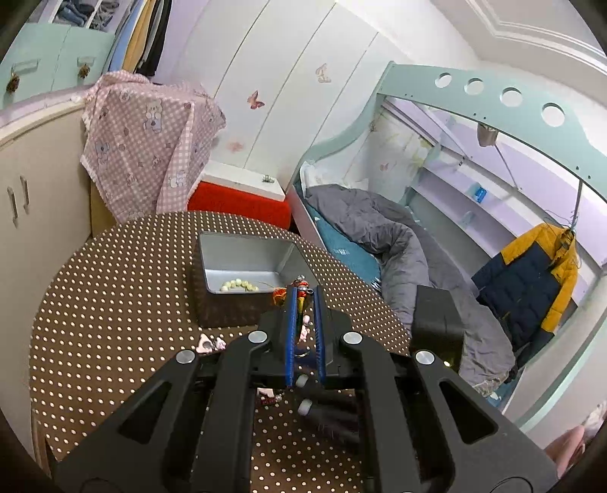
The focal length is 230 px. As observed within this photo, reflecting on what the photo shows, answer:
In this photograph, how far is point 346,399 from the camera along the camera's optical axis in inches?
5.12

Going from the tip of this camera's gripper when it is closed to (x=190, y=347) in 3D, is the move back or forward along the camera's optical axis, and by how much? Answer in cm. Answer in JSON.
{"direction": "forward", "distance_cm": 7.0}

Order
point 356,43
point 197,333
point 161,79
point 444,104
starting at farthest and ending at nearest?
point 356,43 > point 161,79 > point 444,104 > point 197,333

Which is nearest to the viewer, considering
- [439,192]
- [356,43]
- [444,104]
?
[444,104]

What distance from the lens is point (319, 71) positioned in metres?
1.302

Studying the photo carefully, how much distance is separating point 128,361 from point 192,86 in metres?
1.466

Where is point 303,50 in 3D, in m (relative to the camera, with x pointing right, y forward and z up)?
(-0.010, 1.189, 1.204)

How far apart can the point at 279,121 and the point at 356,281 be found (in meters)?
1.358

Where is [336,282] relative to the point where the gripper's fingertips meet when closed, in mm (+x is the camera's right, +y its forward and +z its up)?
(57, 287, -51)

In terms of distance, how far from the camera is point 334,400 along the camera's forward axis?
13.1 cm

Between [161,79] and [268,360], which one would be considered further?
[161,79]

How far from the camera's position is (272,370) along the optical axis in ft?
0.219

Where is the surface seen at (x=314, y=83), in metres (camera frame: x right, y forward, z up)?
(0.064, 1.355, 1.017)

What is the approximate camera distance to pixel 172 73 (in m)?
1.028

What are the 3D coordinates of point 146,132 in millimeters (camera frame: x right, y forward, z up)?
(-584, 662, 379)

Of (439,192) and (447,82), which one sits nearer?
(447,82)

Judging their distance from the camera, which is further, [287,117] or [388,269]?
[287,117]

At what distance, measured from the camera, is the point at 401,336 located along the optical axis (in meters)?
0.367

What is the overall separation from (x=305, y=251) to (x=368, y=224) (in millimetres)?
918

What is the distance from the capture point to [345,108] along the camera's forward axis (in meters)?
1.512

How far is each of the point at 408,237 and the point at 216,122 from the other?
1.184 m

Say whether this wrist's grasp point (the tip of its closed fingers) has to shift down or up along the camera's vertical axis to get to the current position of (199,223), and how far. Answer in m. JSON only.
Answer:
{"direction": "up", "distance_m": 0.054}

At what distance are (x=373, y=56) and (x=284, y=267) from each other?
1725 millimetres

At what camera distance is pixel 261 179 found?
1.543m

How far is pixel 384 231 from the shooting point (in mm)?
1199

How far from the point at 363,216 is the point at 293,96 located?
91.7 centimetres

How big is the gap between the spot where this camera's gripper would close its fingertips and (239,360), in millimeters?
67
